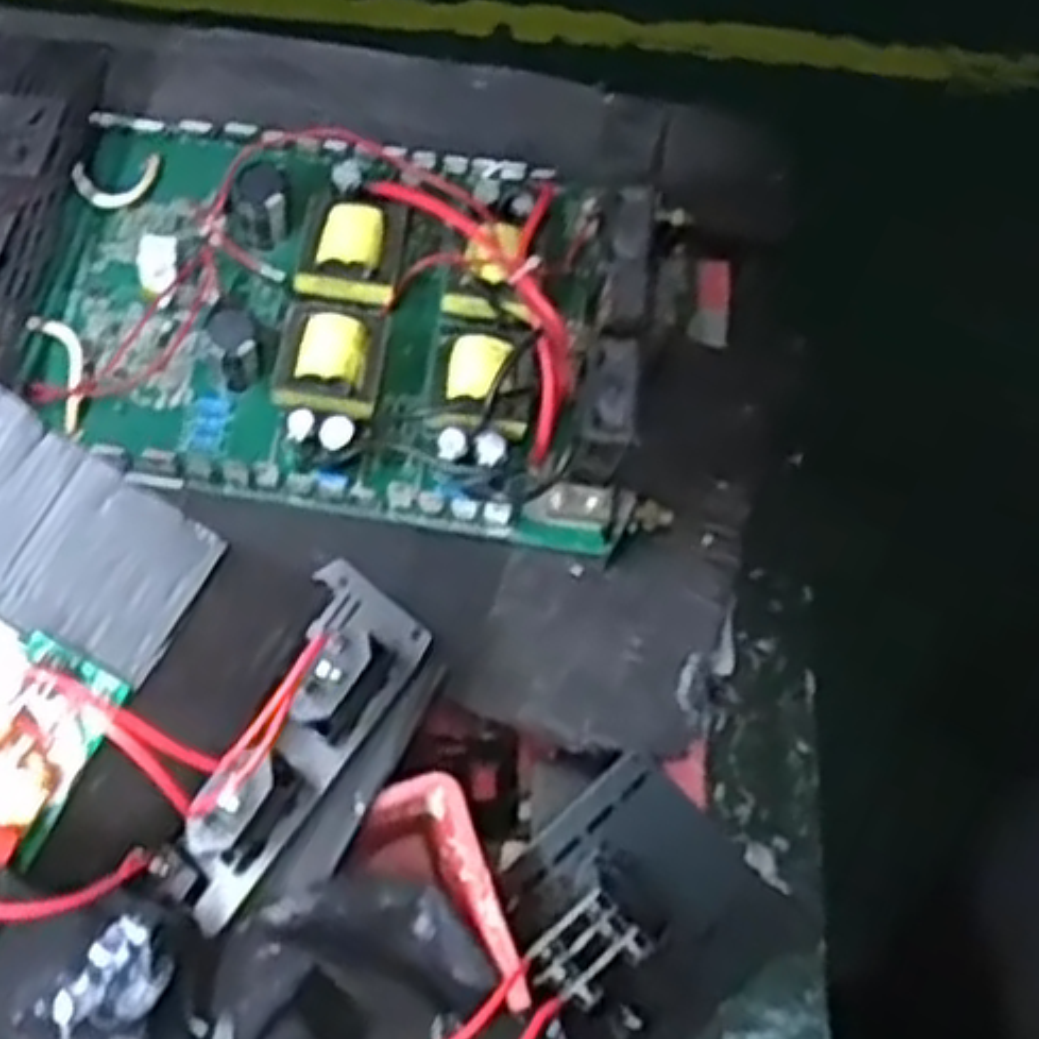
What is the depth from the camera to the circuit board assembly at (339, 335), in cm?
61.3
